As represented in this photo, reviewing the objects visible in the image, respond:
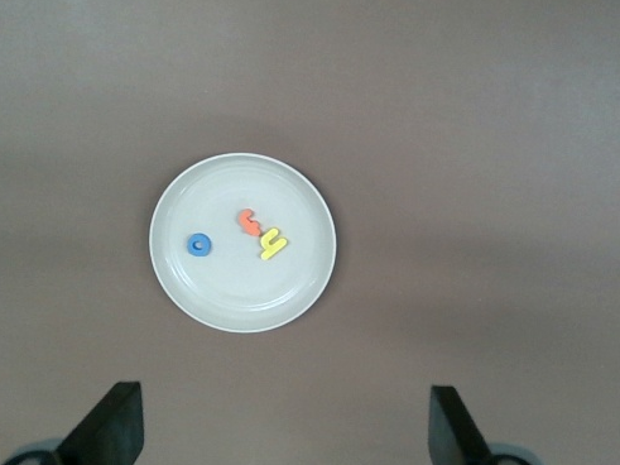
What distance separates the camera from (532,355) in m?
0.58

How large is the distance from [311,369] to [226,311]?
123 mm

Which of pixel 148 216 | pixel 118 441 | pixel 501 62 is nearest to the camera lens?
pixel 118 441

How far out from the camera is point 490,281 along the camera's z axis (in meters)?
0.56

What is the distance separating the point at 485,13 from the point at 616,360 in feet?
1.42

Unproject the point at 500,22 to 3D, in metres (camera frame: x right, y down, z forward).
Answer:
(0.197, -0.218, 0.492)

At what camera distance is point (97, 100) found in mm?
514

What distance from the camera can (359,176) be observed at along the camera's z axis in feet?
1.74

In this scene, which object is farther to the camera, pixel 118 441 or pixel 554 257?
pixel 554 257

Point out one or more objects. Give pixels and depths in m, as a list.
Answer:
- beige plate (243, 298): 0.560 m

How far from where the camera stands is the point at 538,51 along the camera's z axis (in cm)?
49.8

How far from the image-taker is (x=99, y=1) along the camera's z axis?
491 millimetres

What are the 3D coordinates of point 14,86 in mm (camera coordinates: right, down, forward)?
(-310, -153, 511)

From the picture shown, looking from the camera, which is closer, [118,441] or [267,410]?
[118,441]

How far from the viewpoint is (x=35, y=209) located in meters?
0.54

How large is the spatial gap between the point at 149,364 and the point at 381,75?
0.42m

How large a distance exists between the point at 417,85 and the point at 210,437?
47.9cm

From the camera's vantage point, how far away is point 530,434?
0.60 meters
